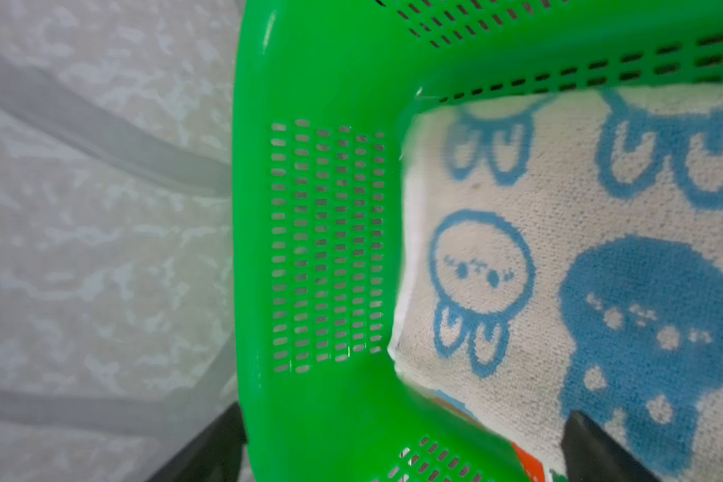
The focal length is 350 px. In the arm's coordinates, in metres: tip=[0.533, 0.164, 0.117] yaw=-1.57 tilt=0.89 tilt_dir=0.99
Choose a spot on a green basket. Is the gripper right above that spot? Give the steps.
Green basket: pixel (395, 20)
Going straight down, the gripper lands at: (510, 367)
Offset right in the picture: about -0.054 m
Offset up in the picture: about 0.144 m
Picture right, in the arm's axes = (cos(yaw), sin(yaw)) = (cos(-1.57), sin(-1.57)) = (0.001, -1.000)
Picture up, in the arm's axes = (-sin(yaw), cos(yaw)) = (1.000, 0.001)
Move = offset right * picture right + offset up * picture up = -0.054 * (0.001, -1.000) + 0.144 * (1.000, 0.001) = (0.144, 0.054) m
New position = tip + move = (0.533, 0.164) + (0.144, 0.054) = (0.677, 0.218) m
Distance to move = sqrt(0.144^2 + 0.054^2) = 0.154 m
Lined up (within 0.02 m)? 0.154 >= 0.02, so no
